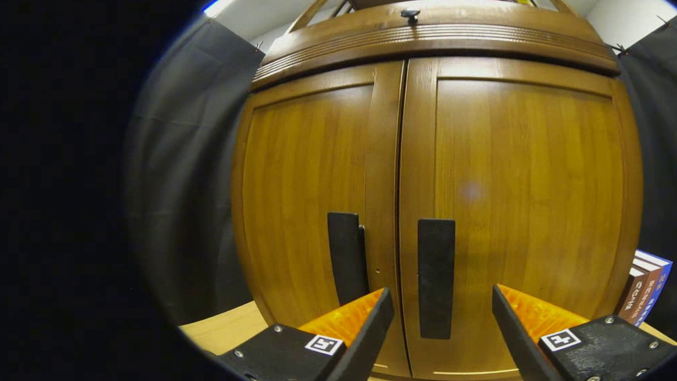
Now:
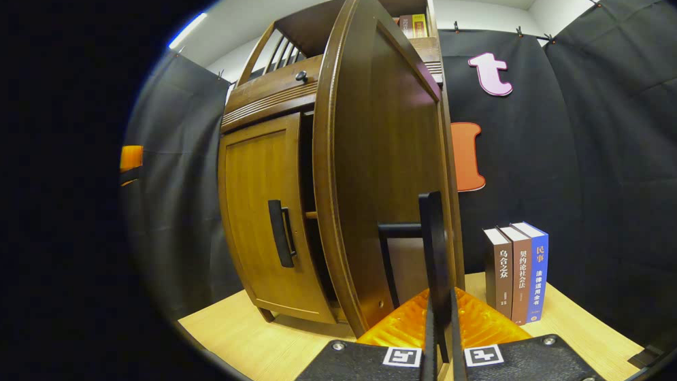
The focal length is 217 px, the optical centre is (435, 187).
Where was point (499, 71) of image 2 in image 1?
hidden
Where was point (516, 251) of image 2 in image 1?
[648, 281]
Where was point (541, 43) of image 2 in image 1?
[615, 53]
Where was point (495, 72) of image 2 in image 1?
hidden
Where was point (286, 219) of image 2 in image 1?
[358, 246]
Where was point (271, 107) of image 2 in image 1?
[347, 50]
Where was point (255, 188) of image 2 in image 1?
[297, 182]
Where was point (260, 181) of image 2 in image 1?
[308, 171]
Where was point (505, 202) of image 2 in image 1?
hidden
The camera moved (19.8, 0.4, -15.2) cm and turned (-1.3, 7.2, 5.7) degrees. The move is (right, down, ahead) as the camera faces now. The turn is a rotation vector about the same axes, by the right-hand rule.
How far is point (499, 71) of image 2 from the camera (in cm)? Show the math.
Same point in image 1: hidden, so can't triangulate
Depth by eye ≈ 90.1 cm
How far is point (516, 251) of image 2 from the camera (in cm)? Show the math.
Same point in image 1: (648, 281)
Lens distortion: too large to triangulate
Depth by eye ≈ 40.6 cm
